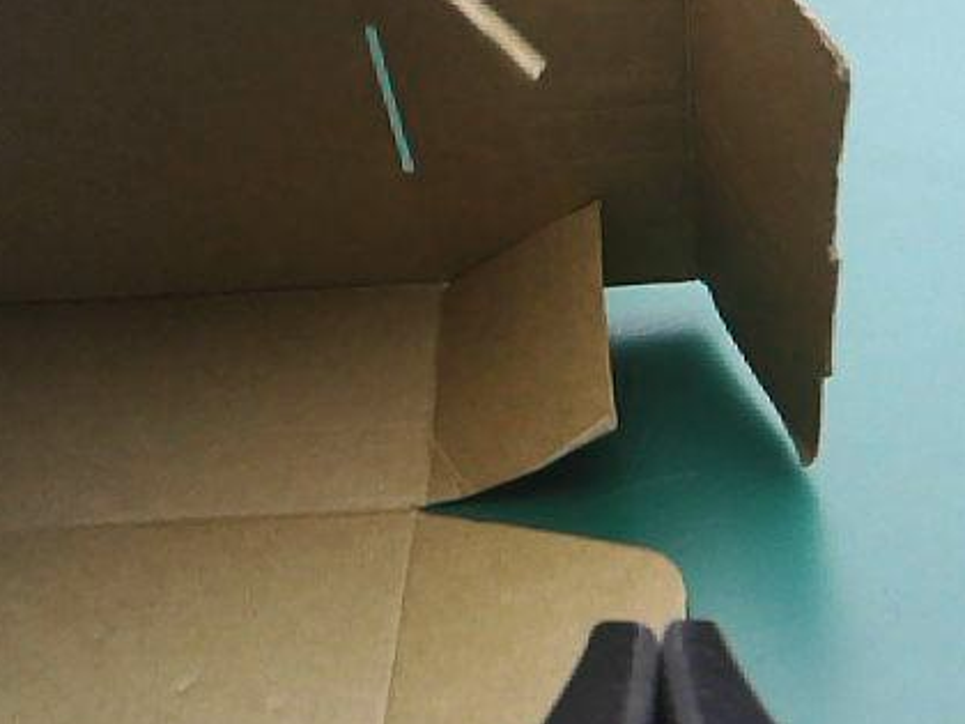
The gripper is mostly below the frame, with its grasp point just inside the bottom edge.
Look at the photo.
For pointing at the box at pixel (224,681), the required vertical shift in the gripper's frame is down.
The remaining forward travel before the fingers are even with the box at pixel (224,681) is 0.198 meters.
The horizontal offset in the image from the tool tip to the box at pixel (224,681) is 0.132 meters to the left.
